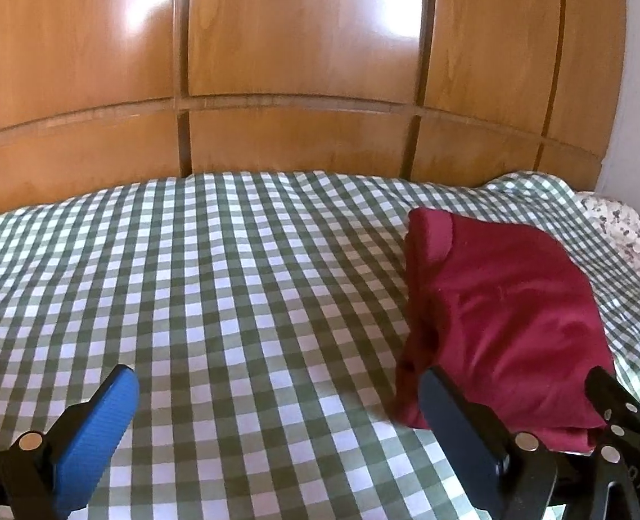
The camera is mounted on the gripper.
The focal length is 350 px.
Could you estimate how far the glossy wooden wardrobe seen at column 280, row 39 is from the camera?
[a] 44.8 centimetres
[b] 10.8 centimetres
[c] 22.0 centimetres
a
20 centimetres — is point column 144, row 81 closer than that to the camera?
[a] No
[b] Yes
a
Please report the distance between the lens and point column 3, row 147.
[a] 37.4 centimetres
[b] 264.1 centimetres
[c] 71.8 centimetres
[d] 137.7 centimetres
a
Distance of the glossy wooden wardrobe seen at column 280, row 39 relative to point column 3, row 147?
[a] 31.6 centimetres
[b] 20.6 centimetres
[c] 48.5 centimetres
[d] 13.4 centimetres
c
